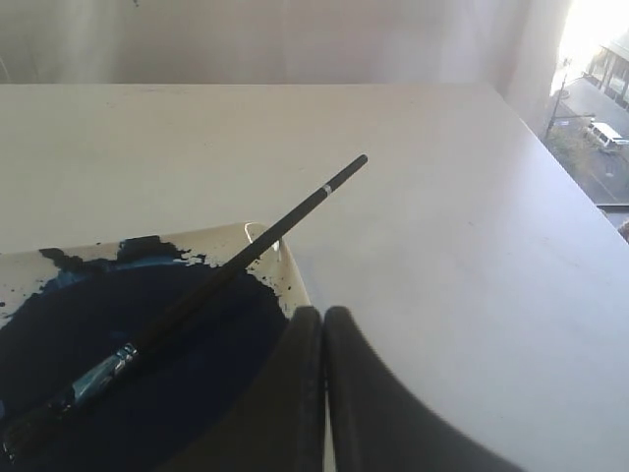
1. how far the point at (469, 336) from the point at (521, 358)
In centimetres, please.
3.3
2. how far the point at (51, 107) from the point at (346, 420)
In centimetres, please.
68.5
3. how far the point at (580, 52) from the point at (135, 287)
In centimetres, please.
73.3
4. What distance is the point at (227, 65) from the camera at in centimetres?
76.7
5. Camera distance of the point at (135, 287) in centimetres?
35.3
